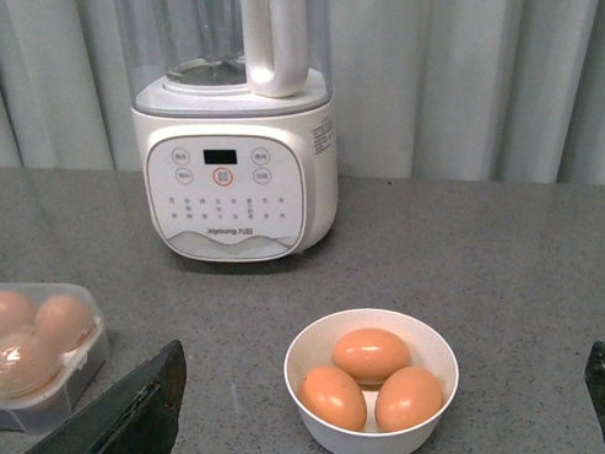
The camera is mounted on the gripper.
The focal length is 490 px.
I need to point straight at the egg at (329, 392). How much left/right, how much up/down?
14 millimetres left; 174 millimetres down
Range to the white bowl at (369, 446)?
300 millimetres
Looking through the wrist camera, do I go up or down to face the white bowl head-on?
down
